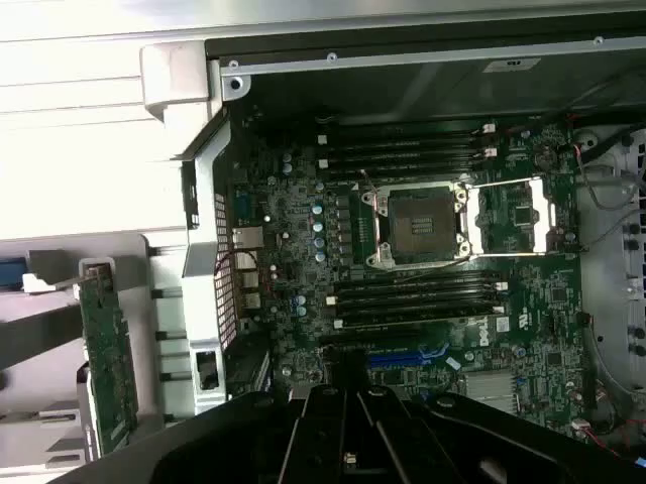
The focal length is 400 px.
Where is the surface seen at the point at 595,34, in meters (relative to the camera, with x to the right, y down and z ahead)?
(0.141, -0.110, 0.203)

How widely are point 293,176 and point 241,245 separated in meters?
0.077

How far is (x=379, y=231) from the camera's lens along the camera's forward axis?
0.347m

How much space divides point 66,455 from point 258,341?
0.202 meters

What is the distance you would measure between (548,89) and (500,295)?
0.561ft

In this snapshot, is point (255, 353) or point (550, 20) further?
point (255, 353)

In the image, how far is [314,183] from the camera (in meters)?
0.349

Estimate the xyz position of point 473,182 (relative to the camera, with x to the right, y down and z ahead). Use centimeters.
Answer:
(13.4, -5.7, 35.0)

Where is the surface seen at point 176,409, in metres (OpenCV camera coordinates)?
(-0.139, 0.155, 0.375)

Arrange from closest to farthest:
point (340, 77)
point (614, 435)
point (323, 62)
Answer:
point (323, 62) < point (340, 77) < point (614, 435)

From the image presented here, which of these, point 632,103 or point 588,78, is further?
point 632,103

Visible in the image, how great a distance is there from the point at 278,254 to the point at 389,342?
126 millimetres

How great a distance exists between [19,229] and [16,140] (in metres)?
0.082

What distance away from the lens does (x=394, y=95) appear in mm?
283

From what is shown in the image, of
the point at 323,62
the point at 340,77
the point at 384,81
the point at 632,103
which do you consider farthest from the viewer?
the point at 632,103

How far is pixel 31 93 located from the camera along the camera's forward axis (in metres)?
0.363

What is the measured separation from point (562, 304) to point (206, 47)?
0.354 metres

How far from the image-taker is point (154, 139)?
36.5 cm

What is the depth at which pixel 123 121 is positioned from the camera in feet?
1.195

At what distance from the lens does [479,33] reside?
0.200m

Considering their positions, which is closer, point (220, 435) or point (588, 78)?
point (220, 435)

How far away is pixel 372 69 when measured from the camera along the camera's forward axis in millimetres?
210

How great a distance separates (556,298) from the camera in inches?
14.05
